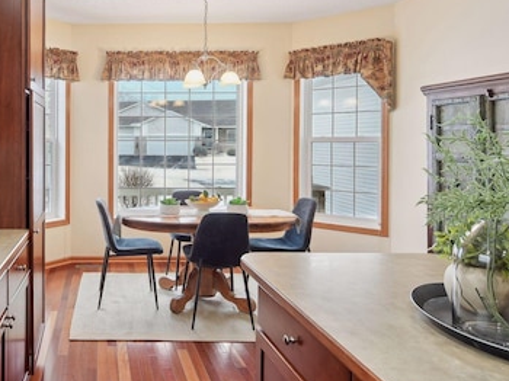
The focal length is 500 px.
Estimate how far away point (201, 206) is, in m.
4.293
